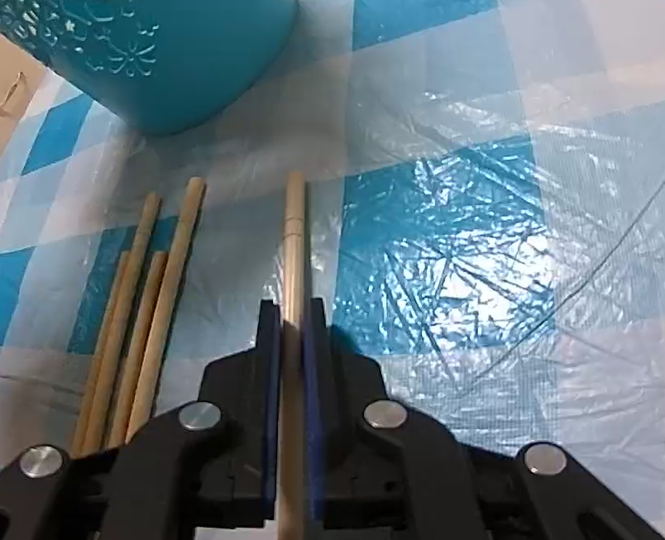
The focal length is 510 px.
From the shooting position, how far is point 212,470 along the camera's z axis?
76 millimetres

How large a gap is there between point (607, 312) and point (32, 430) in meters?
0.198

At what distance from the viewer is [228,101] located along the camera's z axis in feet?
0.646

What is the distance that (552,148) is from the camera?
12.1 centimetres

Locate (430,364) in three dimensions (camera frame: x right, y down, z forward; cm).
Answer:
(2.3, 2.2, 11.6)

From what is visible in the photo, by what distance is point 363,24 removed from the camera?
17.8cm

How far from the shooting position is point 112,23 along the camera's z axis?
0.150m

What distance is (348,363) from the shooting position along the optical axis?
0.103 m

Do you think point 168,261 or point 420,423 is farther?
point 168,261

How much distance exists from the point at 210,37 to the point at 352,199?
88 mm

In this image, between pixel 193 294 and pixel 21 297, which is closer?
pixel 193 294

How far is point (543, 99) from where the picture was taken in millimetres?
128

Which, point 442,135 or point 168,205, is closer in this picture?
point 442,135

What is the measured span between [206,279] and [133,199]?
0.066 metres

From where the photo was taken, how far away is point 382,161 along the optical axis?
0.483ft

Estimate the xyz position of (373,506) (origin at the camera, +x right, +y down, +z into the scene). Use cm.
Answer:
(0.7, 3.7, 7.2)

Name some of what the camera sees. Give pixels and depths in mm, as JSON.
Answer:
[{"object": "loose chopsticks", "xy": [141, 318], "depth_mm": 164}, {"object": "chopstick", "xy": [292, 236], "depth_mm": 148}, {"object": "checked tablecloth", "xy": [662, 153], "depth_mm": 104}, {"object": "desk", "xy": [621, 219], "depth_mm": 105}]

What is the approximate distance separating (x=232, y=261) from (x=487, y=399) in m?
0.090
